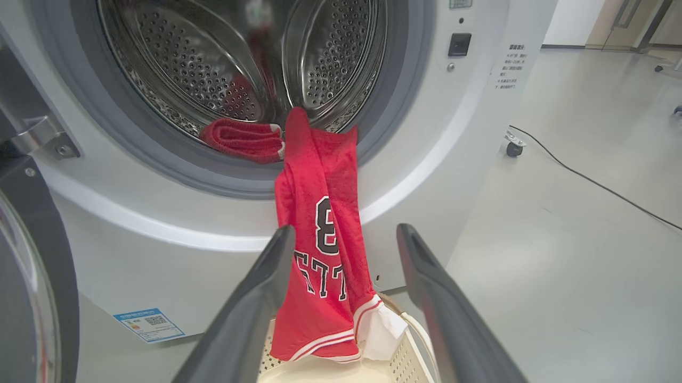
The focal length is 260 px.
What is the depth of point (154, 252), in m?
0.269
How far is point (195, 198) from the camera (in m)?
0.258
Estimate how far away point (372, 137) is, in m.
0.287
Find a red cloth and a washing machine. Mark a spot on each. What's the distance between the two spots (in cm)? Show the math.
Red cloth: pixel (332, 297), depth ≈ 29.7 cm
Washing machine: pixel (183, 193), depth ≈ 25.2 cm
Gap in the image plane ≈ 18.6 cm
Depth gap = 29.7 - 25.2 = 4.5 cm
Distance = sqrt(gap in the image plane^2 + depth gap^2) = sqrt(18.6^2 + 4.5^2) = 19.1 cm
